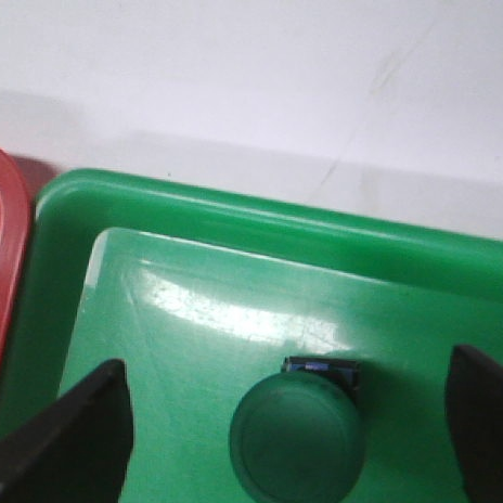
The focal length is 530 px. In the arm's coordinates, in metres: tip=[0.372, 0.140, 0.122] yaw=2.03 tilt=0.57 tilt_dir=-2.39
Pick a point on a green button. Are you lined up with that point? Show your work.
Green button: at (297, 434)
Spot straight below the gripper: (316, 383)
Error right in the picture ≈ -0.005 m
Error up in the picture ≈ -0.013 m
Picture right, in the arm's axes = (cos(yaw), sin(yaw)) = (cos(2.03), sin(2.03)) = (-0.443, 0.896)
Picture up, in the arm's axes = (-sin(yaw), cos(yaw)) = (-0.896, -0.443)
Move = error right · picture right + error up · picture up = -0.005 · (-0.443, 0.896) + (-0.013) · (-0.896, -0.443) = (0.014, 0.001) m
New position = tip + move = (0.372, 0.140) + (0.014, 0.001) = (0.386, 0.141) m
Length of the move = √(0.014² + 0.001²) = 0.014 m
Lined up (within 0.02 m)? 0.014 < 0.02, so yes
